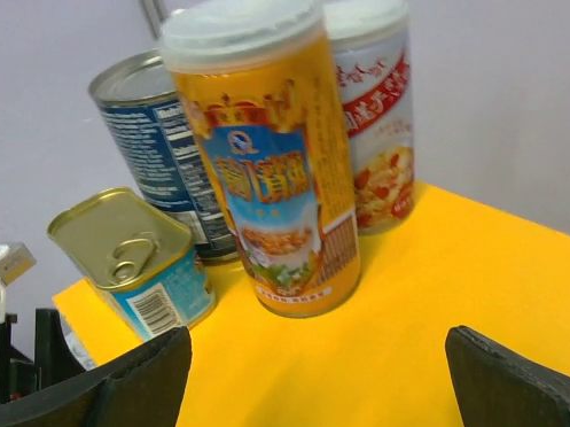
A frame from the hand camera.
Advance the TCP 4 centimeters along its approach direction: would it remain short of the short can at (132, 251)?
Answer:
Yep.
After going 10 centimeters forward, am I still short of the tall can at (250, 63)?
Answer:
Nope.
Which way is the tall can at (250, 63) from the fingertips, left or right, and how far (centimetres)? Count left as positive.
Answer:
2.4
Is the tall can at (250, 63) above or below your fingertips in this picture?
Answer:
Above.
